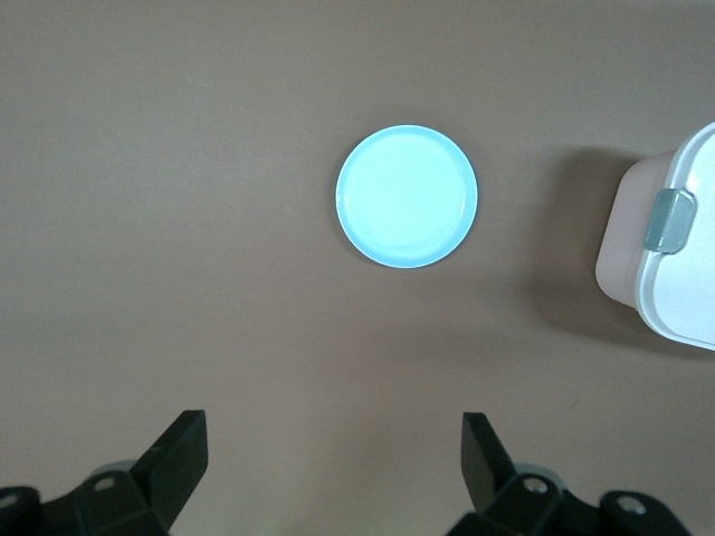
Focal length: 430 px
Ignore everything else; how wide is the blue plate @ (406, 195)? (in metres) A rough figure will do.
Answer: Something like 0.19m.
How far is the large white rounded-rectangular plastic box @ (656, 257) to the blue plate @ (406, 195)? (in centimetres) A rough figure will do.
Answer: Around 29cm, point to point.
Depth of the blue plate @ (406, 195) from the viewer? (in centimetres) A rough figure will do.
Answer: It's 58cm away.
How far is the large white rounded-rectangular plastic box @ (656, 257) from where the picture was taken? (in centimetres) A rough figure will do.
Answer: Roughly 45cm from the viewpoint.
